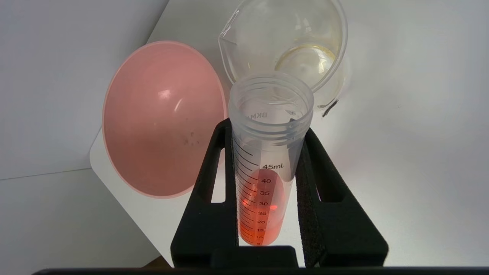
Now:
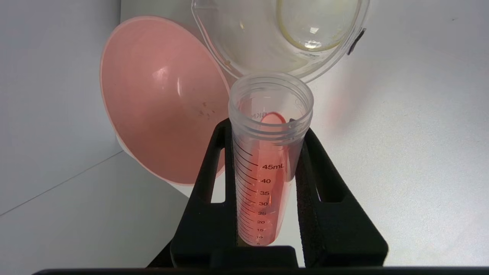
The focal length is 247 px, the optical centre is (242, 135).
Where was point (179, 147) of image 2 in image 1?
[157, 165]
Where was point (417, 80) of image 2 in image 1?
[373, 147]
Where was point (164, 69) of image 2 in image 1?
[169, 91]
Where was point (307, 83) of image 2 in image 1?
hidden
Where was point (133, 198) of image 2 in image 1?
[76, 227]
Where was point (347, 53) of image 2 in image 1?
[322, 115]
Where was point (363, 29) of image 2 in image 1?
[336, 100]
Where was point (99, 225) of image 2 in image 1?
[24, 247]
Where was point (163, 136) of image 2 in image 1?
[144, 152]
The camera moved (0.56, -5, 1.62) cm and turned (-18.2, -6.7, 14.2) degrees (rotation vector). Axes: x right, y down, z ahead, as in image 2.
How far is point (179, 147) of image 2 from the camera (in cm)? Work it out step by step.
Same point in image 1: (157, 165)
Lens distortion: small
With the camera's turn undone = (157, 165) rotated by (18.2, 6.7, -14.2) degrees = (188, 103)
Parallax in y = 103 − 147 = -44 px
Pixels from centre = 103 − 135 = -32 px
Depth = (focal length × move down − pixels from centre × move ahead) ÷ parallax = (247 × (-5) − (-32) × 1.62) ÷ (-44) = (-1235 − (-51.84)) ÷ (-44) = -1183.16 ÷ (-44) = 26.9 cm
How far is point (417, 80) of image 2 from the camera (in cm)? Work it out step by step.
Same point in image 1: (373, 147)
Lens distortion: small
With the camera's turn undone = (373, 147) rotated by (18.2, 6.7, -14.2) degrees = (410, 24)
Parallax in y = 24 − 80 = -56 px
Pixels from centre = 24 − 135 = -111 px
Depth = (focal length × move down − pixels from centre × move ahead) ÷ parallax = (247 × (-5) − (-111) × 1.62) ÷ (-56) = (-1235 − (-179.82)) ÷ (-56) = -1055.18 ÷ (-56) = 18.8 cm
